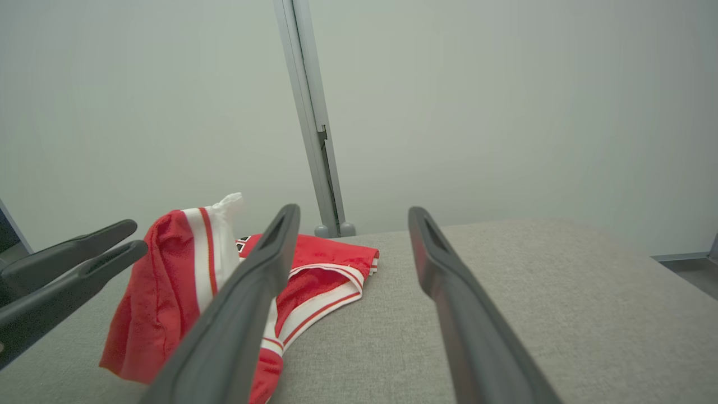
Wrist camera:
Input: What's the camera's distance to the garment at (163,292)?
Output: Around 167 millimetres.
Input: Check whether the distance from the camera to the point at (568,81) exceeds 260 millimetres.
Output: Yes.
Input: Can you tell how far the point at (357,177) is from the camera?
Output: Around 669 millimetres.
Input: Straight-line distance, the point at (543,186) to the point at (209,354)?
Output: Around 759 millimetres.
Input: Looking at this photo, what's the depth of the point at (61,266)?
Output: Around 157 millimetres.
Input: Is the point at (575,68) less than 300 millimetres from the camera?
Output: No.
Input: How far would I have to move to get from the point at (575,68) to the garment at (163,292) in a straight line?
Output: Around 758 millimetres.
